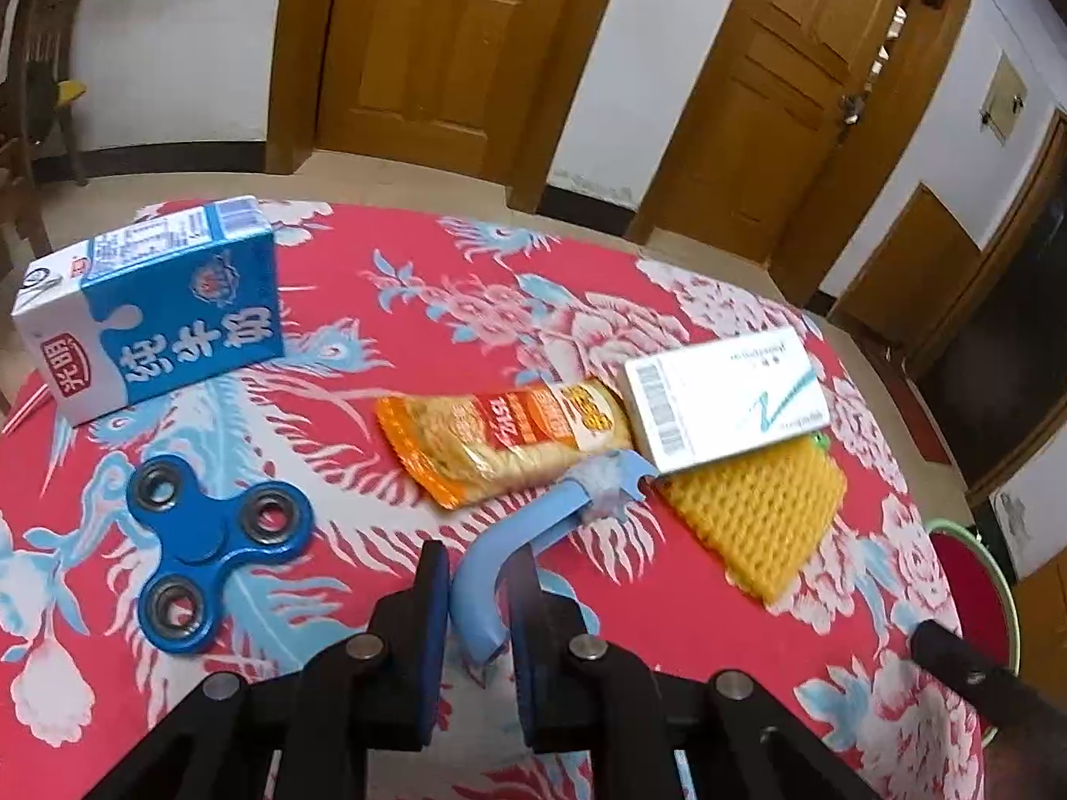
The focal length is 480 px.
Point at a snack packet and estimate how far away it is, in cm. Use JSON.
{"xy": [497, 438], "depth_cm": 17.0}
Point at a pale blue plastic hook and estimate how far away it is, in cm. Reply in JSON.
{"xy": [528, 534], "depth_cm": 11.9}
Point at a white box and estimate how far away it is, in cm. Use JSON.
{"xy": [725, 403], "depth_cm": 16.8}
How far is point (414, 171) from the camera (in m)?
1.579
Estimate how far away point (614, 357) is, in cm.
24.8
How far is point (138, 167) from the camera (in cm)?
127.5
